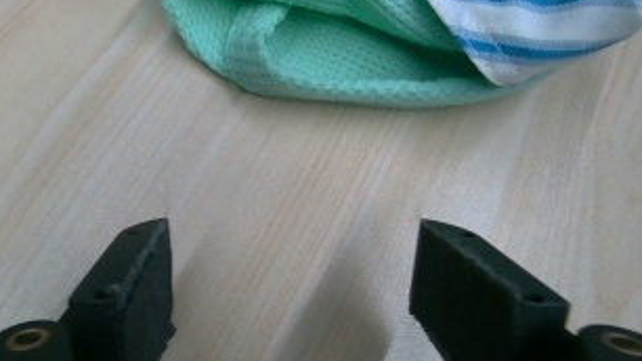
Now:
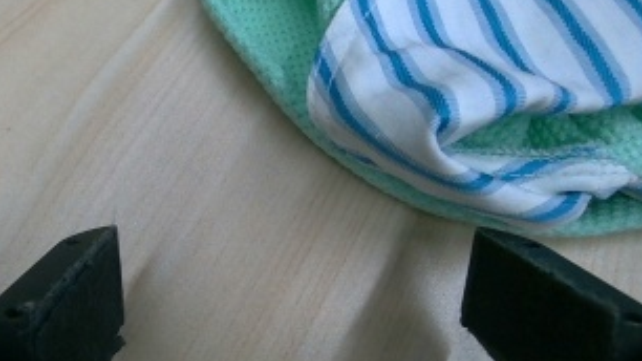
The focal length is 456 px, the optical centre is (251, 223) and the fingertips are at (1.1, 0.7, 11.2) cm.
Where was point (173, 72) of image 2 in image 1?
[138, 95]
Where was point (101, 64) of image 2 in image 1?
[68, 87]
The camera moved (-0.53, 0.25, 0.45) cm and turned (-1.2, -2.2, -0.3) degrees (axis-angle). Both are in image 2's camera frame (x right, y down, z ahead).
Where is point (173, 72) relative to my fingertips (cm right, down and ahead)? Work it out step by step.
Same point in image 1: (138, 95)
Lens distortion: small
Corrected for the turn = (138, 95) rotated by (1.2, 2.2, 0.3) degrees = (156, 85)
Shift in x = 156 - 173 = -17 px
Pixels from centre = 156 - 251 = -95 px
Depth = (focal length * move right - pixels from centre * move ahead) / shift = (456 * (-0.53) - (-95) * 0.45) / (-17) = (-241.68 - (-42.75)) / (-17) = -198.93 / (-17) = 11.7 cm
Right of the camera = (x - centre x) * depth / focal length = (173 - 251) * 11.7 / 456 = -2.0 cm
Down from the camera = (y - centre y) * depth / focal length = (72 - 223) * 11.7 / 456 = -3.9 cm
Offset = (right, down, depth) - fingertips = (-2.0, -3.9, 11.7) - (1.1, 0.7, 11.2) = (-3.1, -4.6, 0.5) cm
Is that point where the fingertips would close? no
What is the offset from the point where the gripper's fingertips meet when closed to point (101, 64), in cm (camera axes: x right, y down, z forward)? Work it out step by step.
Same point in image 1: (68, 87)
Lens distortion: small
Corrected for the turn = (68, 87) rotated by (1.2, 2.2, 0.3) degrees = (88, 78)
Shift in y = 78 - 64 = 14 px
Pixels from centre = 78 - 223 = -145 px
Depth = (focal length * move down - pixels from centre * move ahead) / shift = (456 * 0.25 - (-145) * 0.45) / 14 = (114 - (-65.25)) / 14 = 179.25 / 14 = 12.8 cm
Right of the camera = (x - centre x) * depth / focal length = (101 - 251) * 12.8 / 456 = -4.2 cm
Down from the camera = (y - centre y) * depth / focal length = (64 - 223) * 12.8 / 456 = -4.5 cm
Offset = (right, down, depth) - fingertips = (-4.2, -4.5, 12.8) - (1.1, 0.7, 11.2) = (-5.3, -5.2, 1.6) cm
Is that point where the fingertips would close? no
